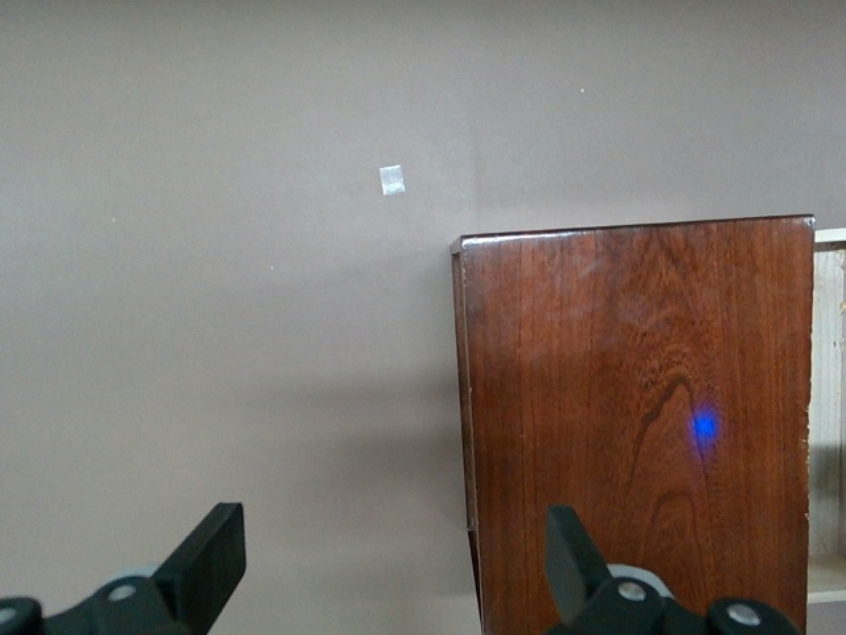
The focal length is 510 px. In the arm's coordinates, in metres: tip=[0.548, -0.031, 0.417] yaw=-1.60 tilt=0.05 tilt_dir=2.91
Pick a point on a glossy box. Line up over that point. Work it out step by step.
Glossy box: pixel (635, 412)
Where the gripper would land: (422, 326)
Error right in the picture ~ 0.163 m
Error up in the picture ~ -0.039 m
Picture right, in the arm's axes = (cos(yaw), sin(yaw)) = (cos(-1.60), sin(-1.60)) = (-0.029, -1.000)
Picture up, in the arm's axes = (-sin(yaw), cos(yaw)) = (1.000, -0.029)
Move = error right * picture right + error up * picture up = 0.163 * (-0.029, -1.000) + (-0.039) * (1.000, -0.029) = (-0.044, -0.162) m
Target = tip + move = (0.548, -0.031) + (-0.044, -0.162) = (0.504, -0.193) m
Length of the move = sqrt((-0.044)**2 + (-0.162)**2) = 0.168 m
Already lined up (within 0.02 m)? 0.168 >= 0.02, so no
